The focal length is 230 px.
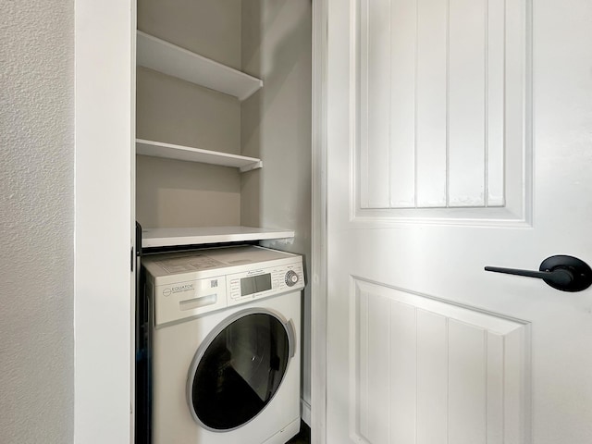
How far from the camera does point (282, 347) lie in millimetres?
1112

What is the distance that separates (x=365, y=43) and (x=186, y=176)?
1290 millimetres

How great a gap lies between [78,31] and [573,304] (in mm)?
1127

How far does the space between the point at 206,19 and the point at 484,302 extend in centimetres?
225

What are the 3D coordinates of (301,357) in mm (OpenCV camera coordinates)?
(27, 729, 1233)

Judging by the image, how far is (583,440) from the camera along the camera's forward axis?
44 centimetres

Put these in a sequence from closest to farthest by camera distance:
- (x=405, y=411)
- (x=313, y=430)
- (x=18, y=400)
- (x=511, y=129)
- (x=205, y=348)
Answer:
(x=18, y=400), (x=511, y=129), (x=405, y=411), (x=205, y=348), (x=313, y=430)

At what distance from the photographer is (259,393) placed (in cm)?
105

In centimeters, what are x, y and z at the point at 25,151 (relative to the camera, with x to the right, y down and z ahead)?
(-50, -13, 42)

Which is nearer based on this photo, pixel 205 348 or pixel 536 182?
pixel 536 182

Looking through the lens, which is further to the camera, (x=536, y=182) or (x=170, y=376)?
(x=170, y=376)

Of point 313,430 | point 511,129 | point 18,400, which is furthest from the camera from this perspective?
point 313,430

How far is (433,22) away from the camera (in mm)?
641

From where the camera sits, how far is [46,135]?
0.44m

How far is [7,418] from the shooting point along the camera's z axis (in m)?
0.41

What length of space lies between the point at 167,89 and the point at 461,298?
188 cm

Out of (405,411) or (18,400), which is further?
(405,411)

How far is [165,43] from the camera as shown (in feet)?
3.93

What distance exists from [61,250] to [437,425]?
1.03 m

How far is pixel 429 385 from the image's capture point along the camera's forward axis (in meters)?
0.66

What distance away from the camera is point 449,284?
62cm

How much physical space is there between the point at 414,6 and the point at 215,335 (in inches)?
51.2

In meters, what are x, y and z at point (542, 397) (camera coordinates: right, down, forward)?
(0.52, 0.37, 0.49)
